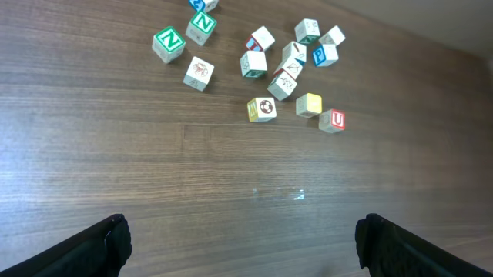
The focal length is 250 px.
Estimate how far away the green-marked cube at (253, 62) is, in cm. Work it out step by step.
Actual size ≈ 4.0 cm
Opposite edges: (253, 51), (253, 78)
Apparent size = 78 − 51 = 27 px
Depth = focal length × actual size ÷ apparent size = 250 × 4.0 ÷ 27 = 37.0 cm
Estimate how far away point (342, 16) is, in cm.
52.4
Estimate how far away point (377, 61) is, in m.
0.55
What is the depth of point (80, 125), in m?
0.29
